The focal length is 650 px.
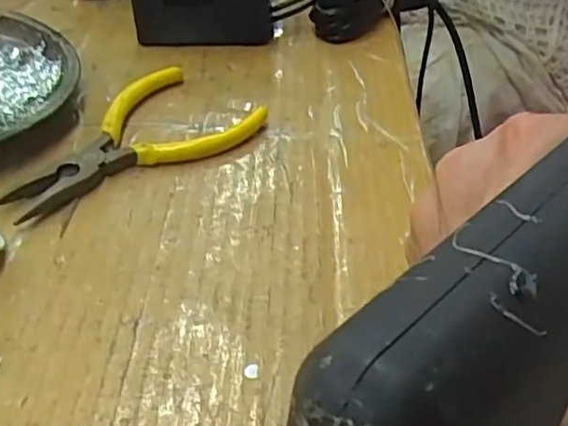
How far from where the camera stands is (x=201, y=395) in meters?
0.205

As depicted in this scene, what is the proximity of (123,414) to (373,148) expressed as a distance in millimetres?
169

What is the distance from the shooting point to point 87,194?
273 millimetres

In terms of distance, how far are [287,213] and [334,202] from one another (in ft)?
0.071

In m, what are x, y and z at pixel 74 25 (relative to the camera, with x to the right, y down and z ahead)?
(-0.126, -0.113, 0.400)

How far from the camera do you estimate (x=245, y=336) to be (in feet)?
0.730

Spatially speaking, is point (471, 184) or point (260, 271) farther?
point (260, 271)

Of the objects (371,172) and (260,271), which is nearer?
(260,271)

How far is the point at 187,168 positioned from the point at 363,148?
0.083 metres

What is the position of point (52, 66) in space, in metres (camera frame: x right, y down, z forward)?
(-0.119, -0.075, 0.338)

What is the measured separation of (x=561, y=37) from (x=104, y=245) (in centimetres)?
67.4

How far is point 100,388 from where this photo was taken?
0.205 m

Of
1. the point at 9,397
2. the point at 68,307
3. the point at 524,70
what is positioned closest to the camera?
the point at 9,397

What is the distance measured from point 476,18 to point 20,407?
0.706 metres

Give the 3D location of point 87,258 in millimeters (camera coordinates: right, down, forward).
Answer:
(-75, 17, 248)

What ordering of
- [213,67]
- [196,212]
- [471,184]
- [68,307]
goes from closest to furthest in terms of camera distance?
1. [471,184]
2. [68,307]
3. [196,212]
4. [213,67]

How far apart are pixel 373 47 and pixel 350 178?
0.127 m

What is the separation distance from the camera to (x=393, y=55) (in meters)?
0.380

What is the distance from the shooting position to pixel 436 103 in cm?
76.4

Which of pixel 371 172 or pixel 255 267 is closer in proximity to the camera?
pixel 255 267

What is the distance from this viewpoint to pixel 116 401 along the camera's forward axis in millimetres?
202

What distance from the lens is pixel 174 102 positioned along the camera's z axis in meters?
0.332

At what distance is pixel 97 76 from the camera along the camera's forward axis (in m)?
0.347
